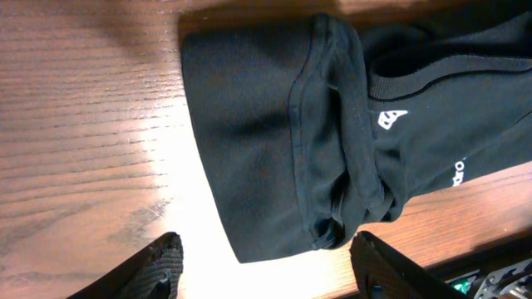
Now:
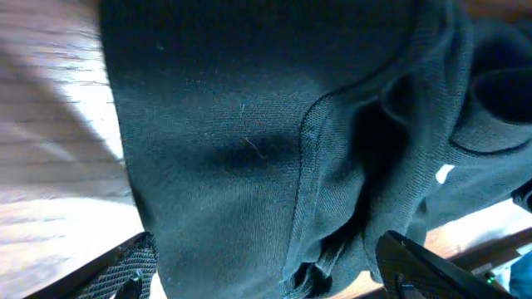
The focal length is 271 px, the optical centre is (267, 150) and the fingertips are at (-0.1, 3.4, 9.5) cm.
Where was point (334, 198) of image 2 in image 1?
[322, 151]
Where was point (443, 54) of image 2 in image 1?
[346, 49]
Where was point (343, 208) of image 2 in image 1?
[331, 158]
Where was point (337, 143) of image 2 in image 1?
[311, 113]
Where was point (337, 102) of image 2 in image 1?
[301, 86]
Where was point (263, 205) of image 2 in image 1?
[272, 156]
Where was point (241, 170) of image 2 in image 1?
[255, 134]
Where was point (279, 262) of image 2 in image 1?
[294, 203]
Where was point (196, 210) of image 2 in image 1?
[233, 166]
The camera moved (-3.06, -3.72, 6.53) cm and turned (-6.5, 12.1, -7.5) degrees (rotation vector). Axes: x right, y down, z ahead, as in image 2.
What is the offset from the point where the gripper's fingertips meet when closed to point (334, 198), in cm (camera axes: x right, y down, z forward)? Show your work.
In image 1: (322, 151)
Lens distortion: small
Without the rotation = (322, 151) rotated by (6.5, -12.1, 7.5) degrees = (266, 124)
Parallax in y = 124 - 198 = -74 px
Pixels from centre = 124 - 150 = -26 px
Depth = (focal length · move down - pixels from centre · move ahead) / parallax = (271 · (-3.72) - (-26) · 6.53) / (-74) = (-1008.12 - (-169.78)) / (-74) = -838.34 / (-74) = 11.3 cm
Right of the camera = (x - centre x) · depth / focal length = (334 - 267) · 11.3 / 271 = 2.8 cm
Down from the camera = (y - centre y) · depth / focal length = (198 - 150) · 11.3 / 271 = 2.0 cm
Offset = (right, down, depth) - fingertips = (2.8, 2.0, 11.3) - (-0.1, 3.4, 9.5) = (2.9, -1.4, 1.8) cm
Between the fingers? no
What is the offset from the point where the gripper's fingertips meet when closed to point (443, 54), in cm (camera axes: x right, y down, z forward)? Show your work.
In image 1: (346, 49)
Lens distortion: small
Without the rotation = (346, 49) rotated by (6.5, -12.1, 7.5) degrees = (303, 25)
Parallax in x = 303 - 443 = -140 px
Pixels from centre = 303 - 267 = 36 px
Depth = (focal length · move right - pixels from centre · move ahead) / parallax = (271 · (-3.06) - 36 · 6.53) / (-140) = (-829.26 - 235.08) / (-140) = -1064.34 / (-140) = 7.6 cm
Right of the camera = (x - centre x) · depth / focal length = (443 - 267) · 7.6 / 271 = 4.9 cm
Down from the camera = (y - centre y) · depth / focal length = (54 - 150) · 7.6 / 271 = -2.7 cm
Offset = (right, down, depth) - fingertips = (4.9, -2.7, 7.6) - (-0.1, 3.4, 9.5) = (5.0, -6.1, -1.9) cm
Between the fingers? no
